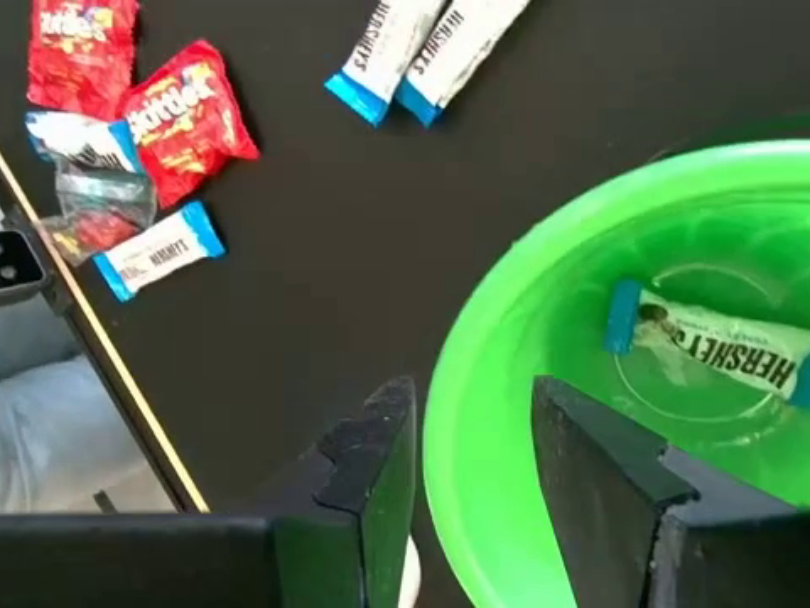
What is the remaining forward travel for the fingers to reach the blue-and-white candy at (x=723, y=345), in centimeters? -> around 11.5 cm
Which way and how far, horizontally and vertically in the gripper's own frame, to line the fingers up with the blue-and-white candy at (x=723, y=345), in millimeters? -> 114 mm to the right, then 42 mm down
